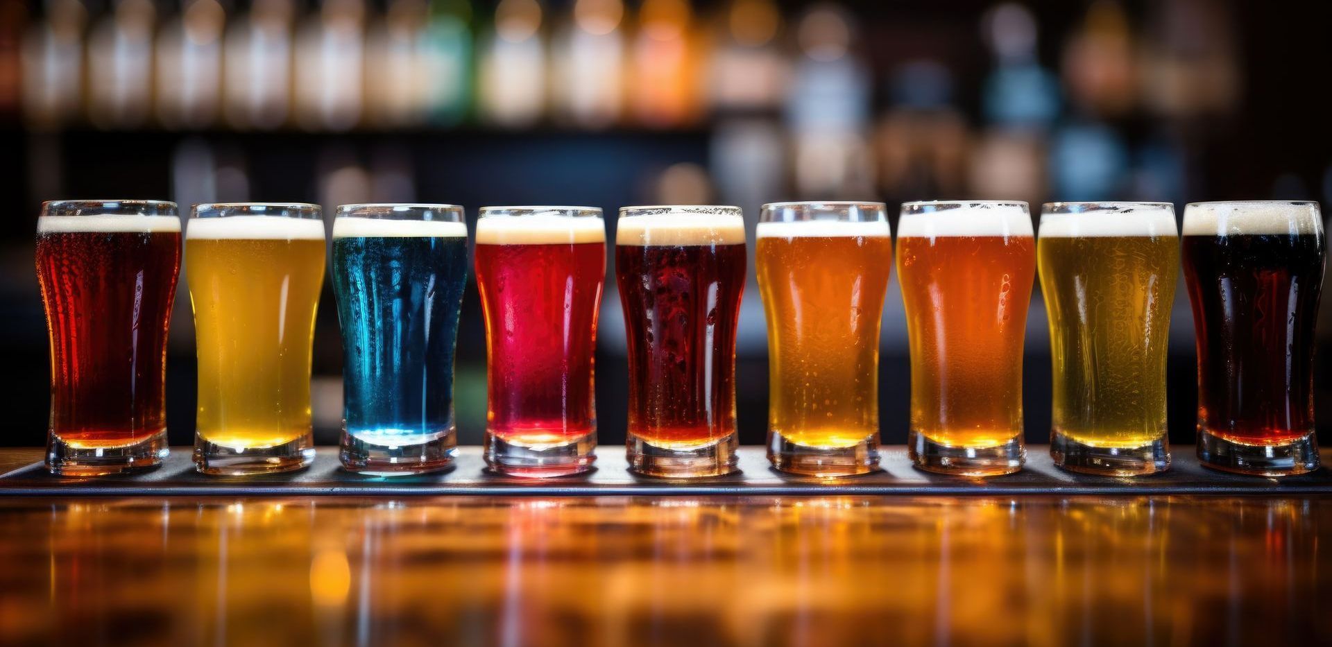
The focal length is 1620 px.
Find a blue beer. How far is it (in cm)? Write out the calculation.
Pixel: (397, 333)
Edge pixels: (397, 471), (399, 205)
Size in pixels = sqrt((399 - 397)**2 + (471 - 205)**2) = 266 px
Real size ~ 12.4 cm
Distance from the camera = focal length * real size / size in pixels = 1620 * 12.4 / 266 = 75.5 cm
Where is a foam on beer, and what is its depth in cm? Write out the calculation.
Pixel: (108, 224)
Edge pixels: (37, 224), (179, 224)
Size in pixels = 179 - 37 = 142 px
Real size ~ 6.5 cm
Distance from the camera = focal length * real size / size in pixels = 1620 * 6.5 / 142 = 74.2 cm
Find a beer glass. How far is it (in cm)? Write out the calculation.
Pixel: (108, 331)
Edge pixels: (105, 471), (111, 200)
Size in pixels = sqrt((111 - 105)**2 + (471 - 200)**2) = 271 px
Real size ~ 12.6 cm
Distance from the camera = focal length * real size / size in pixels = 1620 * 12.6 / 271 = 75.3 cm
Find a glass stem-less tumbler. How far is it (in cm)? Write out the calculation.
Pixel: (966, 331)
Edge pixels: (966, 204), (966, 473)
Size in pixels = 473 - 204 = 269 px
Real size ~ 12.6 cm
Distance from the camera = focal length * real size / size in pixels = 1620 * 12.6 / 269 = 75.9 cm
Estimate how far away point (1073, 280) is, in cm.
75.3
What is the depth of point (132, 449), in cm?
74.6
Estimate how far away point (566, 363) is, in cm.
76.0
